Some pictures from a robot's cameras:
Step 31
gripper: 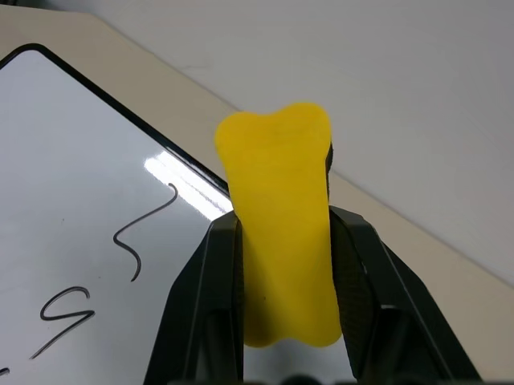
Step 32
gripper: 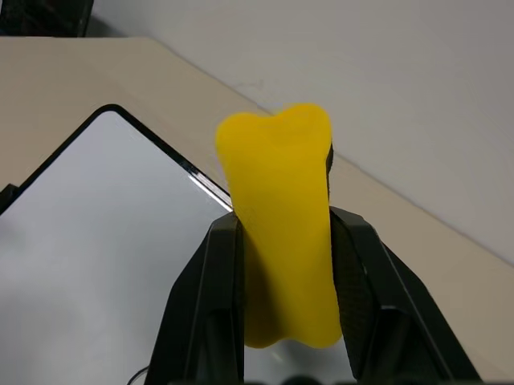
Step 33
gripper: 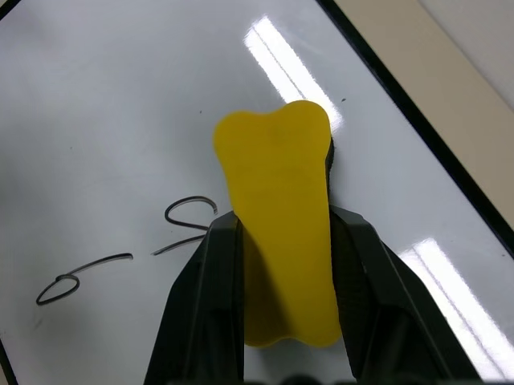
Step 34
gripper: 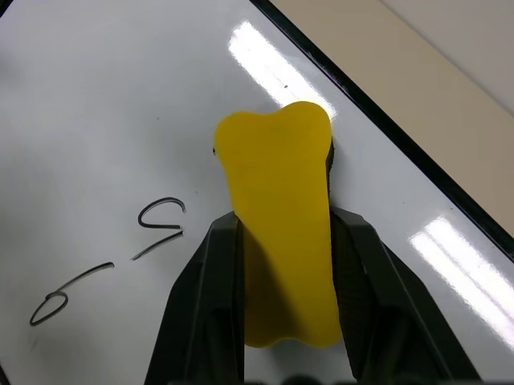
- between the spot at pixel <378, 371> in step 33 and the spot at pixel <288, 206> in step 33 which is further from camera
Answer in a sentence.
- Out of the spot at pixel <378, 371> in step 33 and the spot at pixel <288, 206> in step 33, the one further from the camera is the spot at pixel <288, 206> in step 33.
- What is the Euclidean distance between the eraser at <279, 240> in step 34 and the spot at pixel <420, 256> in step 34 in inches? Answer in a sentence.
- The Euclidean distance from the eraser at <279, 240> in step 34 to the spot at pixel <420, 256> in step 34 measures 1.8 inches.
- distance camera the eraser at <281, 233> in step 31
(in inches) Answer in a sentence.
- From where the picture was taken, the eraser at <281, 233> in step 31 is about 3.5 inches away.
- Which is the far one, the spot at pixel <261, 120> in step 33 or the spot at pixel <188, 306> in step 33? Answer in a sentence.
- Given the spot at pixel <261, 120> in step 33 and the spot at pixel <188, 306> in step 33, the farther one from the lens is the spot at pixel <261, 120> in step 33.
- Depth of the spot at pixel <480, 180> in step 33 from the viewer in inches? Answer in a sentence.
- The camera depth at the spot at pixel <480, 180> in step 33 is 3.7 inches.
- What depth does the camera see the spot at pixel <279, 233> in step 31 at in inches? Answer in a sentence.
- The spot at pixel <279, 233> in step 31 lies at roughly 3.5 inches from the camera.
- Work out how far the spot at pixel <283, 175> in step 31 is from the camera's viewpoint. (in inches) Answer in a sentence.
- Looking through the camera, the spot at pixel <283, 175> in step 31 is about 3.5 inches away.
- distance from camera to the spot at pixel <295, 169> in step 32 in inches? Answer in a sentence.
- The distance between the camera and the spot at pixel <295, 169> in step 32 comes out to 3.3 inches.
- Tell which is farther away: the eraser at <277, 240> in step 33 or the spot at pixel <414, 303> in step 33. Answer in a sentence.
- Comparing how far the eraser at <277, 240> in step 33 and the spot at pixel <414, 303> in step 33 are from the camera, the farther is the eraser at <277, 240> in step 33.
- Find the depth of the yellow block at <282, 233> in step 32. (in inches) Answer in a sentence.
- The camera is separated from the yellow block at <282, 233> in step 32 by 3.4 inches.
